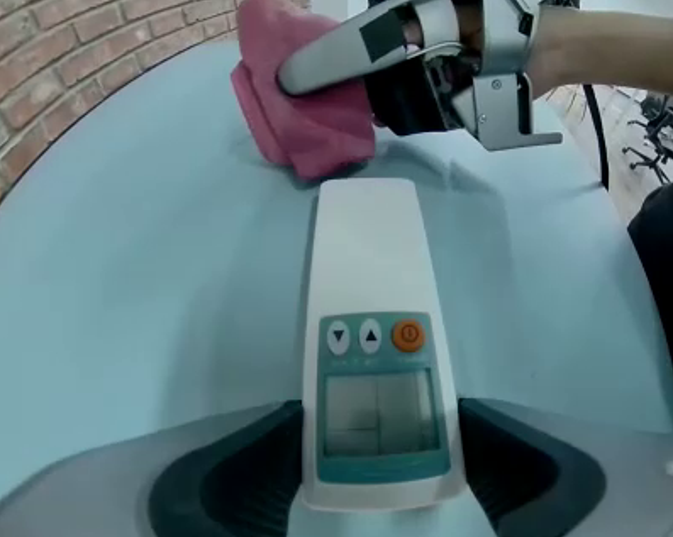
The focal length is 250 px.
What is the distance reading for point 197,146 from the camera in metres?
0.211

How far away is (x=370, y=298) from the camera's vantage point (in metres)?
0.100

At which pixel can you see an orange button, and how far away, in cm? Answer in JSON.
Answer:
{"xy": [409, 336], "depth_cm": 9.0}

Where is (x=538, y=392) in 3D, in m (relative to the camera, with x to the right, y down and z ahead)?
(0.090, 0.057, 0.087)

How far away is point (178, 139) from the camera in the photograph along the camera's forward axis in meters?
0.224

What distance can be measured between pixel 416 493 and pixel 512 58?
196 millimetres

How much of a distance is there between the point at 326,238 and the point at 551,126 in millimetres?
315

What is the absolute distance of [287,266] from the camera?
0.134 meters

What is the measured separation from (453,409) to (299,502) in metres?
0.070

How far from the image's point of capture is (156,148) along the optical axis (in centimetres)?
22.0

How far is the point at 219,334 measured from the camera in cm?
11.7

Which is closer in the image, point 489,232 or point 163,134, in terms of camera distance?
point 489,232

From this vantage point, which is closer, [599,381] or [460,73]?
[599,381]

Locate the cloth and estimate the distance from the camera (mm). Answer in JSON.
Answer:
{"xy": [307, 124], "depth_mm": 147}

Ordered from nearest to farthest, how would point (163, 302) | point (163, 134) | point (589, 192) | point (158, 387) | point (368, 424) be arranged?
1. point (368, 424)
2. point (158, 387)
3. point (163, 302)
4. point (589, 192)
5. point (163, 134)

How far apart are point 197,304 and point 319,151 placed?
0.114m

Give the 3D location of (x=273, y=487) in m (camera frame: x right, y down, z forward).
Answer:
(-0.021, 0.065, 0.063)

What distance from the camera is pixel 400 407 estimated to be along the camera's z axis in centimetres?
7.8

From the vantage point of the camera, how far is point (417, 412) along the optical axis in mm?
76
